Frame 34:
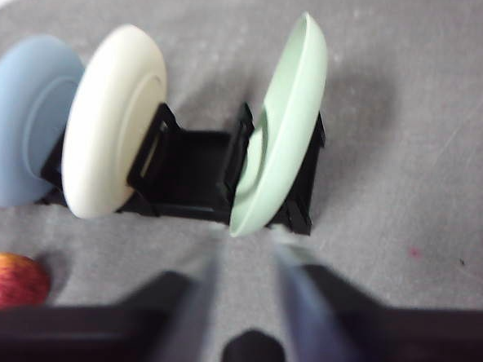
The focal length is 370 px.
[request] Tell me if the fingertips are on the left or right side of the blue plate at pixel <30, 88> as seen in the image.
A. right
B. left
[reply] A. right
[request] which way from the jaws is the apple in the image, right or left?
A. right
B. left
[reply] B. left
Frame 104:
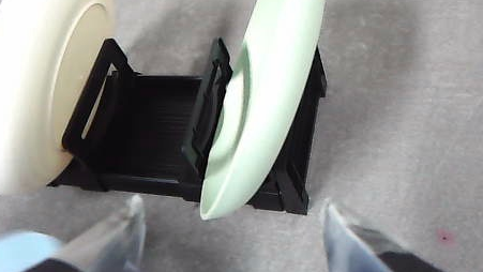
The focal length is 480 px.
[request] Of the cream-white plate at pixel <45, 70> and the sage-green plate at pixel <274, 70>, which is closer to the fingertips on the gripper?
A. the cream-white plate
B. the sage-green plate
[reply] B. the sage-green plate
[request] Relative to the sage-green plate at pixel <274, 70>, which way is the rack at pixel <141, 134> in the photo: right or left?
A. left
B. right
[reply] A. left
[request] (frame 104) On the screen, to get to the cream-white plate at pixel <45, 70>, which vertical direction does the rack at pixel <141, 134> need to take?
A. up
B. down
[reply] A. up
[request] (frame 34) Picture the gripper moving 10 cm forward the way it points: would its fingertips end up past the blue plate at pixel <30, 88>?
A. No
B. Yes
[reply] A. No
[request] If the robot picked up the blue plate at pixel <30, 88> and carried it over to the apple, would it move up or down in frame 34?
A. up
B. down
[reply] B. down
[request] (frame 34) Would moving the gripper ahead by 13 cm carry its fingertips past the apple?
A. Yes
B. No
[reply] B. No
